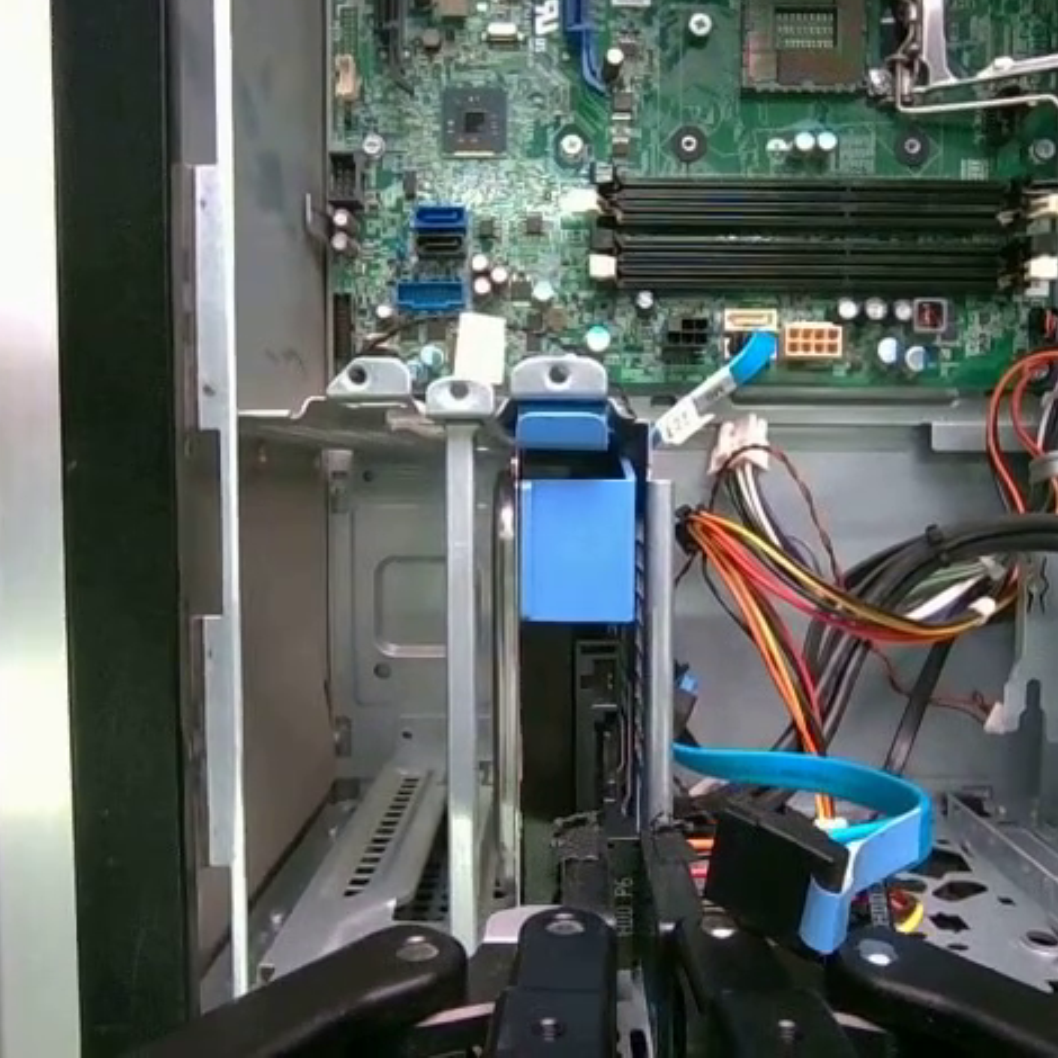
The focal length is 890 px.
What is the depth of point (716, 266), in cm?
29.7
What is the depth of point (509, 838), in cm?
17.4
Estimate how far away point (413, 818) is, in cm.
26.7
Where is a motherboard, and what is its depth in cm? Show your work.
Location: (635, 169)
Edge pixels: (329, 184), (1047, 184)
Size in the image = 1047 − 329 = 718 px
Physical size ≈ 23.7 cm
Distance = focal length × physical size / size in the image = 890 × 23.7 / 718 = 29.4 cm
